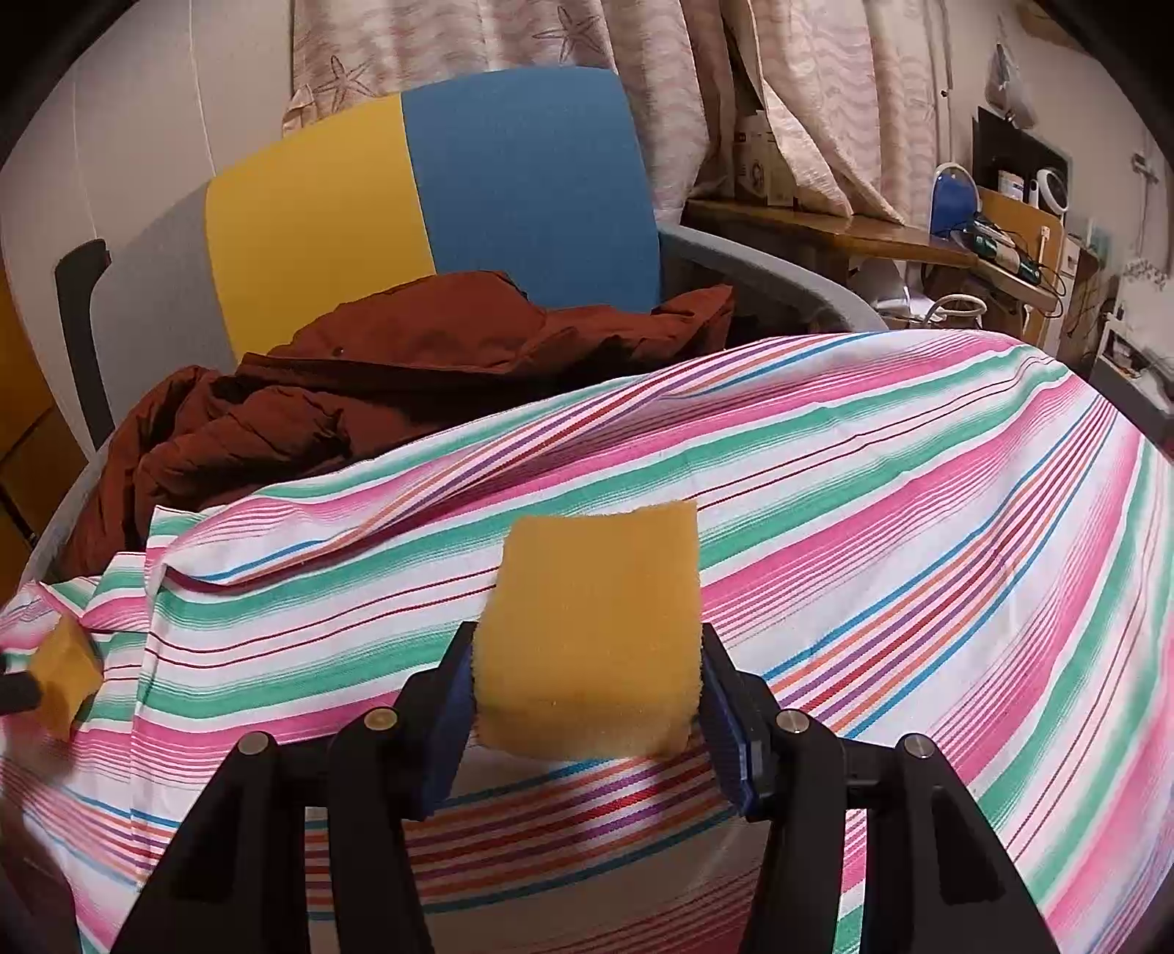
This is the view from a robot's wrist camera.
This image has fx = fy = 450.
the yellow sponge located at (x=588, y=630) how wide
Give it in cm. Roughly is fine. 5 cm, roughly.
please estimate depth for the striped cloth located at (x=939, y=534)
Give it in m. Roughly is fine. About 0.14 m.
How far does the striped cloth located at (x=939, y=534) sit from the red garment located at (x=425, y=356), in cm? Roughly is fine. Somewhere around 31 cm.
